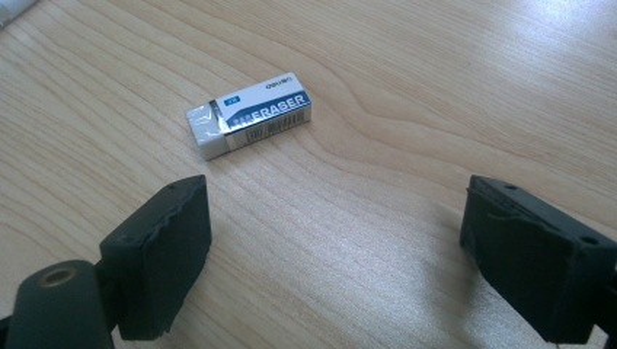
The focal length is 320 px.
What's the camera's distance to pixel 72,121? Reply in plain English.
=> Estimated at 127 millimeters.
Going by depth from the camera, is the eraser at 249,115 the nearer one relative to pixel 395,332?
=> No.
closest to cam between pixel 140,127 and pixel 454,294? Reply in plain English.
=> Should be pixel 454,294.
is pixel 277,61 nearer to camera compared to pixel 149,258
=> No.
Let me know the depth of pixel 131,141. Reply in plain English.
=> Approximately 122 millimeters.
Based on this photo, what's the distance between pixel 72,121 and the eraser at 249,115? Reply in plain English.
=> About 75 millimeters, straight-line.
